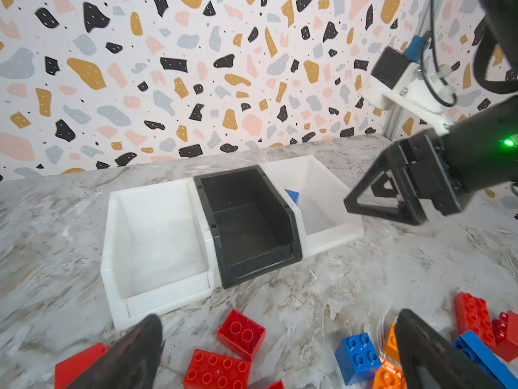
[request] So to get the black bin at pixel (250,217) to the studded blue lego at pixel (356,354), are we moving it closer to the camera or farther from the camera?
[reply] Closer
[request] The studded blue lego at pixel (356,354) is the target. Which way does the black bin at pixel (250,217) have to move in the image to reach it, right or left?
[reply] Right
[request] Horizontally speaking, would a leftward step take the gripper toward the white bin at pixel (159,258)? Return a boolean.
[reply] True
